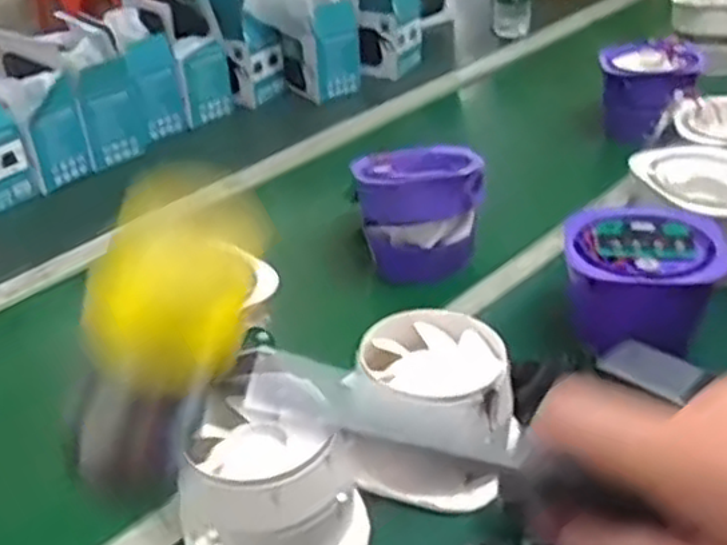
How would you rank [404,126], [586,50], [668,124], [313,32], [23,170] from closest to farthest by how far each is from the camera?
[668,124], [23,170], [313,32], [404,126], [586,50]

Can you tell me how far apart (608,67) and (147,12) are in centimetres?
64.8

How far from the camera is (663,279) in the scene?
743 mm

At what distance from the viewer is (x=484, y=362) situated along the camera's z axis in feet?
2.274

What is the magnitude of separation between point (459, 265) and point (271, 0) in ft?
1.965

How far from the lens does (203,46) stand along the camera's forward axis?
130.1 cm

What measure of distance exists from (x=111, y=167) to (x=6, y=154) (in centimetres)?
15.2

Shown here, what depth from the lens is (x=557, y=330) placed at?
2.926 ft

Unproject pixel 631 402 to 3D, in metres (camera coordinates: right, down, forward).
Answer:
(0.071, 0.035, 0.233)

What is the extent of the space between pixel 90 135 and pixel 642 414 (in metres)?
1.083

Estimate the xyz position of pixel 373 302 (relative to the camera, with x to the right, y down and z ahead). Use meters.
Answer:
(0.014, 0.044, 1.255)

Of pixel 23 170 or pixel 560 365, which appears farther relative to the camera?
pixel 23 170

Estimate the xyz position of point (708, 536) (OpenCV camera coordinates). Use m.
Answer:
(0.085, 0.065, 0.216)

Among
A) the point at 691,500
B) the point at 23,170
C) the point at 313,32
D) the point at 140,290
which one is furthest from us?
the point at 313,32

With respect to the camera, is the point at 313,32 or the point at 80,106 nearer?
the point at 80,106

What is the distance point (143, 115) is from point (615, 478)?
1.125 metres

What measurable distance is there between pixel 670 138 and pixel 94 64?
735 mm

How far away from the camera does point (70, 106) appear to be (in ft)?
3.772

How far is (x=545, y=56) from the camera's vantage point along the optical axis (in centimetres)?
180.8

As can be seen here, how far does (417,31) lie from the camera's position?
1.448 m

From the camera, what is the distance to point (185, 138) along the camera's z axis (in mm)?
1344

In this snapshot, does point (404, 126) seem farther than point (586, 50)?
No

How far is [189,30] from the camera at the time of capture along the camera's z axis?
128.9cm
